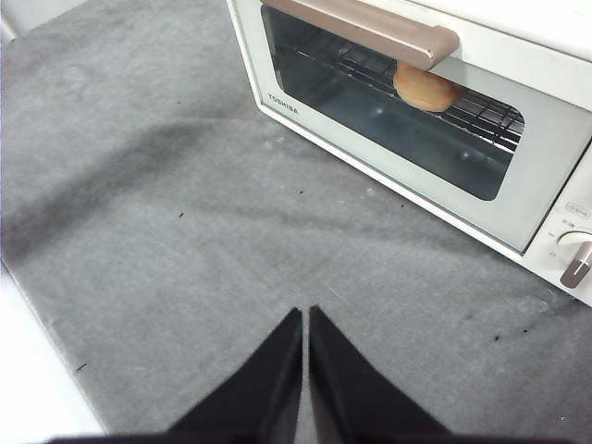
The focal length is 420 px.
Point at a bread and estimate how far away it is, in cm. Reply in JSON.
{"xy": [424, 90], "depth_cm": 29.7}
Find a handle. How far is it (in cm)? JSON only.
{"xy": [408, 41], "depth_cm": 22.3}
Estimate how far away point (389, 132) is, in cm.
42.1
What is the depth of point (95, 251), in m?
0.407
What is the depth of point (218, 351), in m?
0.338
